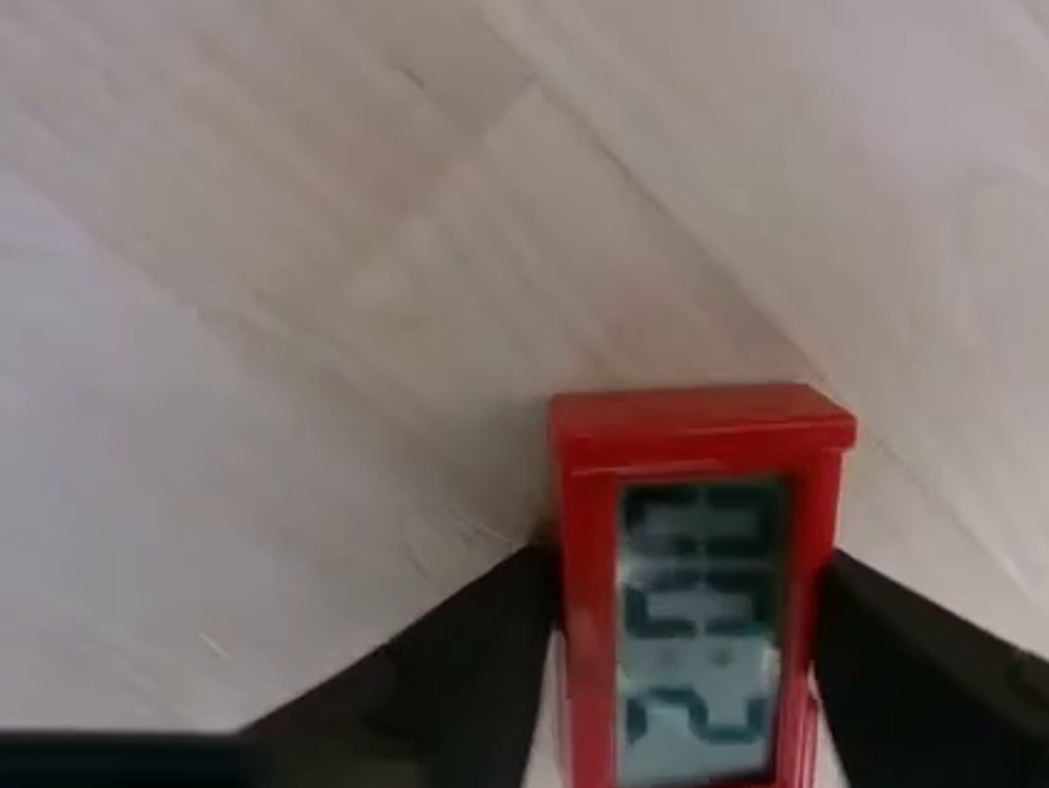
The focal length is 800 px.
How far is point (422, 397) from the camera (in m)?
0.10
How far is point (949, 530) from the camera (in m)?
0.11
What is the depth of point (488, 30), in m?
0.08
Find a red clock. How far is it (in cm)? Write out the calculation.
Location: (698, 469)
Endpoints: (565, 630), (811, 620)
Size in the image = sqrt((811 - 565)**2 + (630 - 620)**2) = 246 px
Actual size ~ 3.0 cm
Depth = focal length * actual size / size in the image = 800 * 3.0 / 246 = 9.8 cm
